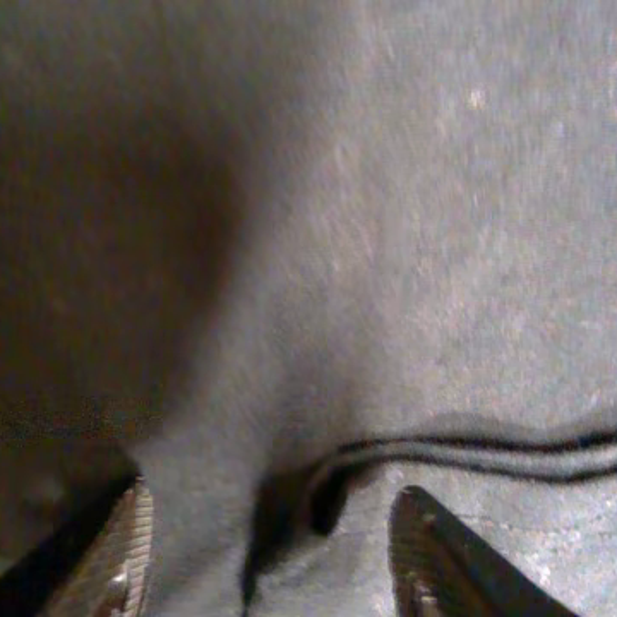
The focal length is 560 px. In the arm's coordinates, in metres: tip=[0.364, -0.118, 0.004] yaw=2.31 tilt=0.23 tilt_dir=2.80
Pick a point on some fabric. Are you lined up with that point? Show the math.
Fabric: pixel (377, 245)
Going straight down, the gripper lands at: (258, 471)
Gap right in the image ~ 0.020 m
Gap up in the image ~ 0.043 m
Image right, in the arm's axes = (cos(yaw), sin(yaw)) = (cos(2.31), sin(2.31)) = (-0.674, 0.739)
Image up, in the arm's axes = (-sin(yaw), cos(yaw)) = (-0.739, -0.674)
Move = gap right * image right + gap up * image up = 0.020 * (-0.674, 0.739) + 0.043 * (-0.739, -0.674) = (-0.045, -0.014) m
New position = tip + move = (0.364, -0.118) + (-0.045, -0.014) = (0.319, -0.132) m
Distance to move = sqrt((-0.045)**2 + (-0.014)**2) = 0.047 m
Lined up (within 0.02 m)? 0.047 >= 0.02, so no
